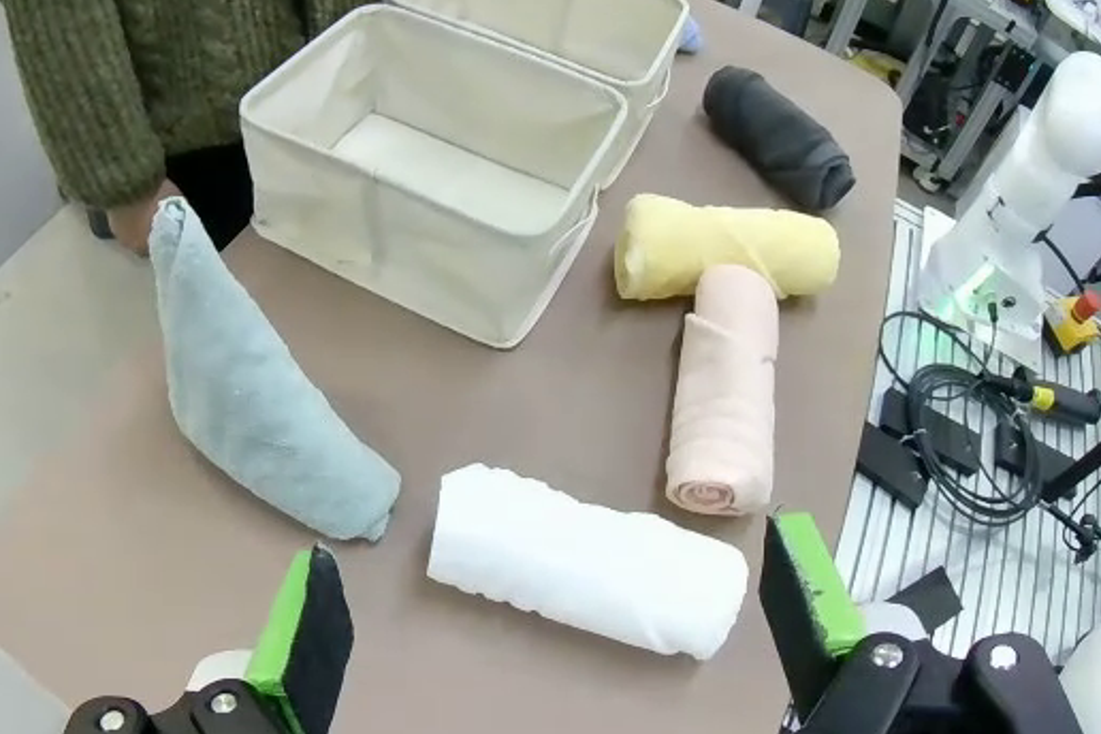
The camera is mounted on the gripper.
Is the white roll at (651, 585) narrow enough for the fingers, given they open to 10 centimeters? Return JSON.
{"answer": true}
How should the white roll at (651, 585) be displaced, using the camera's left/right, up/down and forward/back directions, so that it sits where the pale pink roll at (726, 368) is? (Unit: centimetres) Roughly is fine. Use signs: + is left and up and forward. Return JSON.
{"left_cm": -8, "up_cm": 14, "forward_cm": 10}
